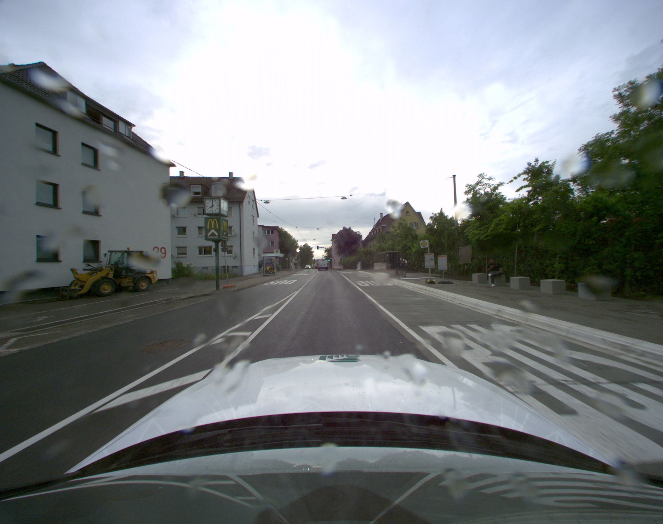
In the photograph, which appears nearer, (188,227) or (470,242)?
(470,242)

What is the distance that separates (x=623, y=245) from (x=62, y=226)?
2501 cm

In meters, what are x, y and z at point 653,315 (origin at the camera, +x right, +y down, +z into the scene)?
(7.17, 1.22, 5.61)

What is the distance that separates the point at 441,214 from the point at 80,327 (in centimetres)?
2436

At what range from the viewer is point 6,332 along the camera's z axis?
673 centimetres

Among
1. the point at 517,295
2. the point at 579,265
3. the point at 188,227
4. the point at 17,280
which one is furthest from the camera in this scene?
the point at 188,227

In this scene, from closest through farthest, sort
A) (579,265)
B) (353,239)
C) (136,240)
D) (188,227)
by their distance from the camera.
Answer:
1. (579,265)
2. (136,240)
3. (188,227)
4. (353,239)

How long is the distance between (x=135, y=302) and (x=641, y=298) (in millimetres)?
19117

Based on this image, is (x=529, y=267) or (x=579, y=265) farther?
(x=529, y=267)

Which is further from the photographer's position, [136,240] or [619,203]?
[136,240]

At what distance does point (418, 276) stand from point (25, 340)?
1966 cm

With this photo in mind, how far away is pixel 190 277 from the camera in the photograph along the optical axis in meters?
25.3

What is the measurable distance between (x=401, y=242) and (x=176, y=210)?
3221 centimetres

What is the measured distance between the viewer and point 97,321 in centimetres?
789

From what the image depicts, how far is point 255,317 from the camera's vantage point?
23.6 ft

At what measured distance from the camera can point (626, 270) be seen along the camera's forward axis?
787 centimetres

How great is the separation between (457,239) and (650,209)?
12.4 metres

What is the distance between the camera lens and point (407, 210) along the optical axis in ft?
175

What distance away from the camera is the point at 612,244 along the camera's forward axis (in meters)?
8.55

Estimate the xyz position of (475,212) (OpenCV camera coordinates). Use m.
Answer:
(8.84, -3.02, 15.74)

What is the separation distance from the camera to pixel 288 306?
9102mm

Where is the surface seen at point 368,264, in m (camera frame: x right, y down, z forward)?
(5.77, 0.61, 43.68)

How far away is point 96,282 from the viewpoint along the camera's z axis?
13348 millimetres
